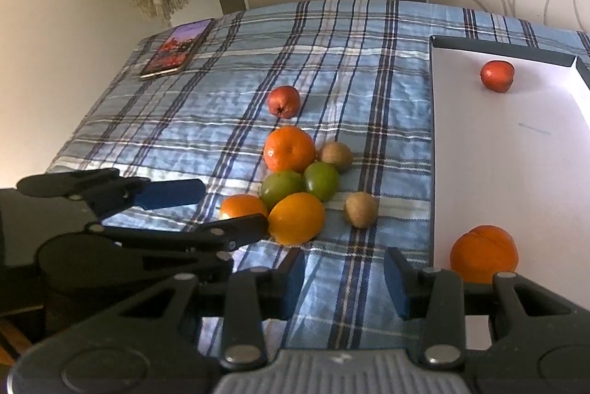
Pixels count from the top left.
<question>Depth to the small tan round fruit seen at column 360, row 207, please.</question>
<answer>22.2 cm</answer>
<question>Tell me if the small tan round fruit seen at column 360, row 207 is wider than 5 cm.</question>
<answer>No</answer>
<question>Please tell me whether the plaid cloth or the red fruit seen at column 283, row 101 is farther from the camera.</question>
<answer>The plaid cloth</answer>
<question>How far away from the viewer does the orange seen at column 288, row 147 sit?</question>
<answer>25.0 cm</answer>
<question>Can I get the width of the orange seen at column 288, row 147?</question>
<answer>4.0 cm</answer>
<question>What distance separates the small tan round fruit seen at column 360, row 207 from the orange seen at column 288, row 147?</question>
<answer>7.2 cm</answer>
